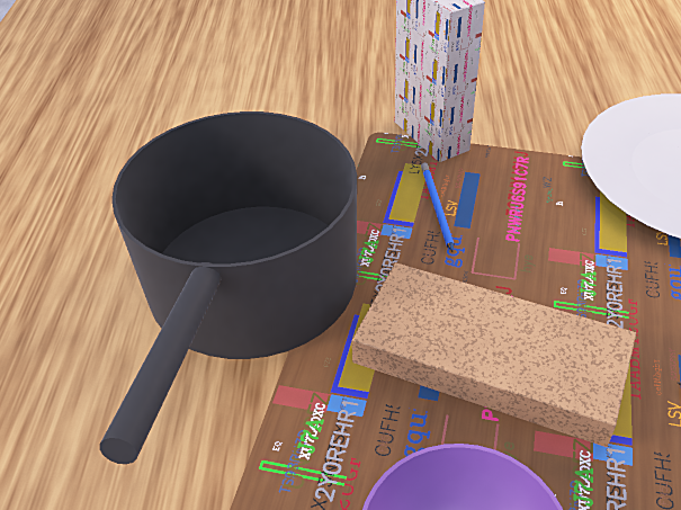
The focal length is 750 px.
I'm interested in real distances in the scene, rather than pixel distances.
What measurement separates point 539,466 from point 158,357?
291 millimetres

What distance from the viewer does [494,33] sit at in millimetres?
1015

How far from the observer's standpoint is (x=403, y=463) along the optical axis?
516 mm

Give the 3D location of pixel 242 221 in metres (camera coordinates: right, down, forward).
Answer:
(-0.098, -0.034, 0.756)

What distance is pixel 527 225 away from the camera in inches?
29.19

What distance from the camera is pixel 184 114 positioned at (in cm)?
90.2

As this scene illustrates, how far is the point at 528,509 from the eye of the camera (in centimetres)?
50.8

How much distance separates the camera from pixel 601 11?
1.049 meters

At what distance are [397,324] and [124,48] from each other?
2.017 ft

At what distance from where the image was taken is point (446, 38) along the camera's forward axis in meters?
0.715

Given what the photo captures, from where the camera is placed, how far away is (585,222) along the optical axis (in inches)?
29.20

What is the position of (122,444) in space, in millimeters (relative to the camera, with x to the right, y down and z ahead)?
(-121, 105, 423)

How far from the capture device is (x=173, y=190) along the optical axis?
28.12 inches

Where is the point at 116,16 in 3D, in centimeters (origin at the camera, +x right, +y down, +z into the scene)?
(-31.5, -33.6, 108.0)
